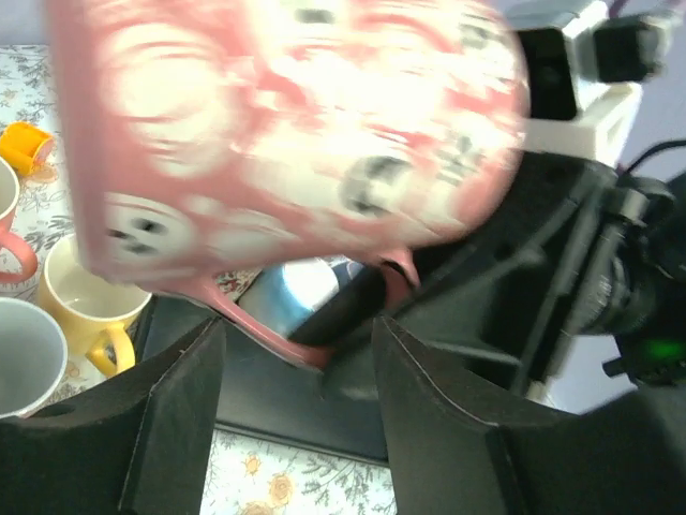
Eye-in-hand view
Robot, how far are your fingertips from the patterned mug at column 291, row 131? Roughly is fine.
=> Roughly 0.07 m.
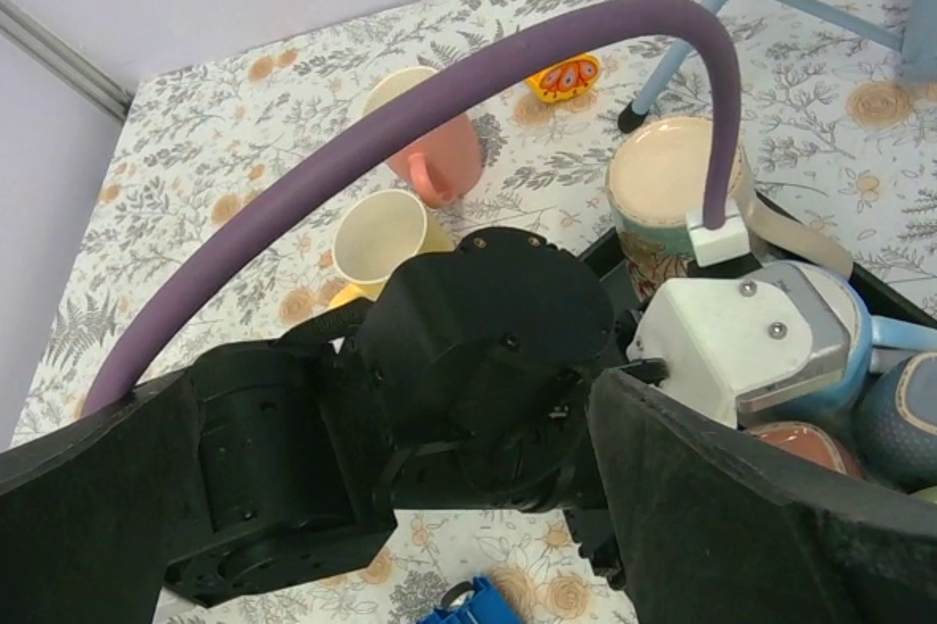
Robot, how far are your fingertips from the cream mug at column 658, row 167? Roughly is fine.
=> Roughly 0.30 m.
